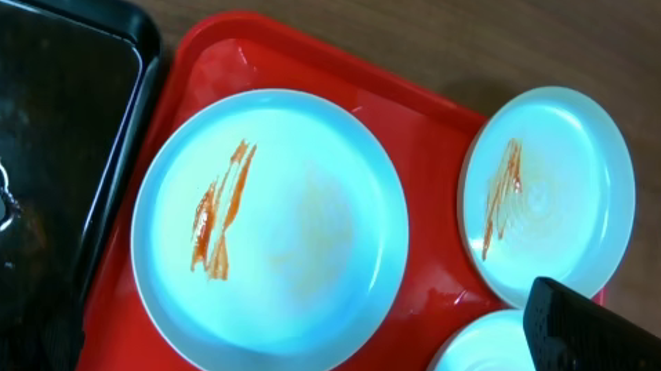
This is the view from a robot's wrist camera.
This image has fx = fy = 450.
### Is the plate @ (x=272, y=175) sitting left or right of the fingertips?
left

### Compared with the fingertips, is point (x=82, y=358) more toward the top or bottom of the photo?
Bottom

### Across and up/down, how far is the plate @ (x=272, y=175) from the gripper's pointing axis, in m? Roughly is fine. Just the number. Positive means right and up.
[-0.02, -0.08]

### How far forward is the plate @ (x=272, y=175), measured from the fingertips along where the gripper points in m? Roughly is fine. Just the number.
0.19

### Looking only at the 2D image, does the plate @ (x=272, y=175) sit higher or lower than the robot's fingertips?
Higher

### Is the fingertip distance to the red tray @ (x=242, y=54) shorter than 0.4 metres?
Yes

